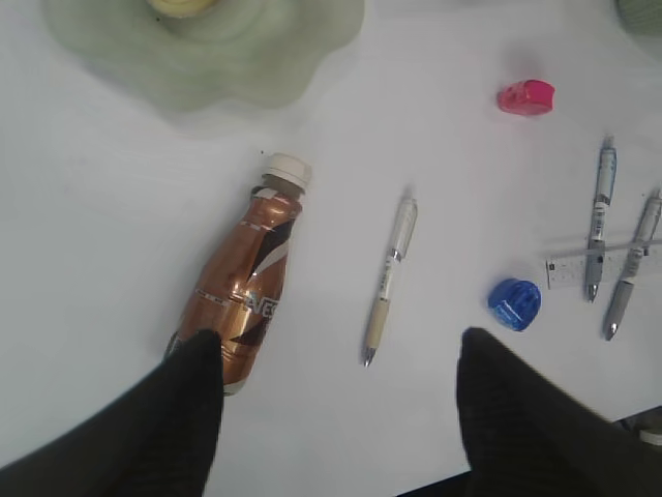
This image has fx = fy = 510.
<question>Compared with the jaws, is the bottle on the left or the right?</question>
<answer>Left, I think.</answer>
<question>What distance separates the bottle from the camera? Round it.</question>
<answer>Approximately 13 inches.</answer>
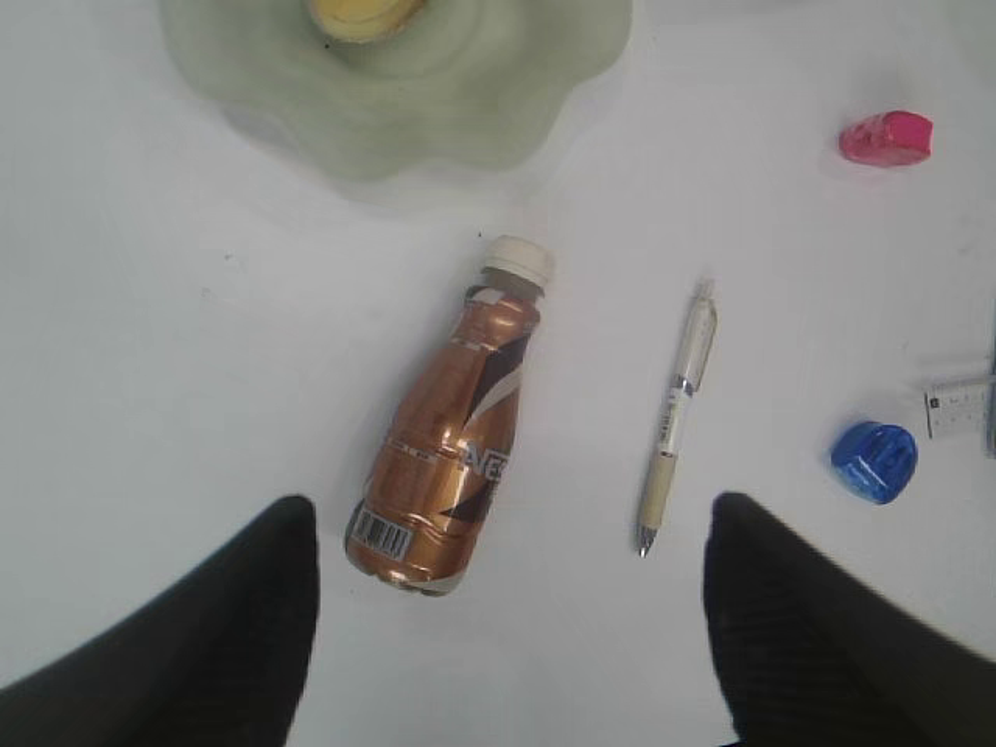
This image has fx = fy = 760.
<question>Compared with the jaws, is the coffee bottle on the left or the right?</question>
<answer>Left, I think.</answer>
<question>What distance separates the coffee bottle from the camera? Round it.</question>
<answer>Approximately 13 inches.</answer>
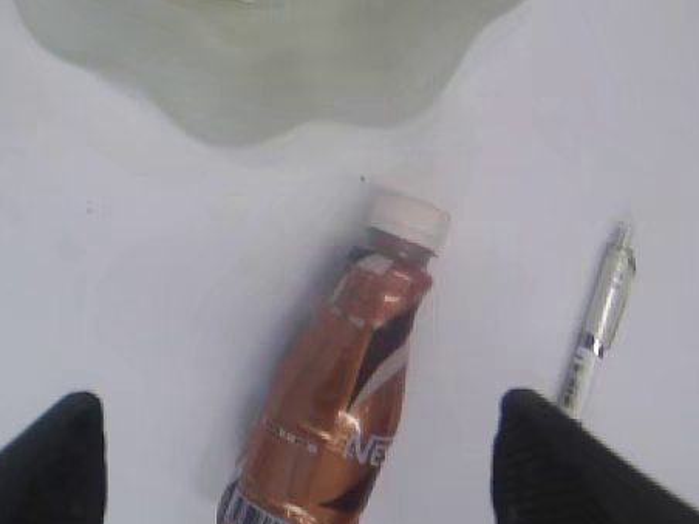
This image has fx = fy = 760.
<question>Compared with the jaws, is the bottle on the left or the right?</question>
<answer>Right, I think.</answer>
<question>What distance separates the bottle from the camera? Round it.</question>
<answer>Approximately 12 inches.</answer>
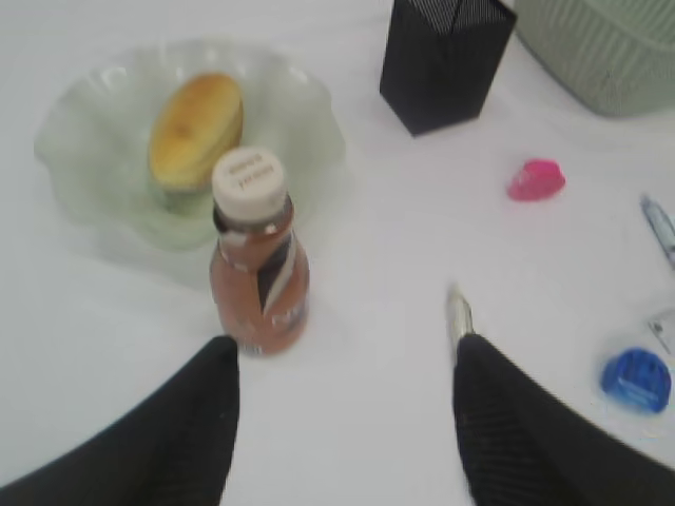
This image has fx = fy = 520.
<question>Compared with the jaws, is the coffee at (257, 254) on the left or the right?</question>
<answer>Left, I think.</answer>
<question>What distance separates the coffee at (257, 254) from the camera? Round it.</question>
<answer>Approximately 10 inches.</answer>
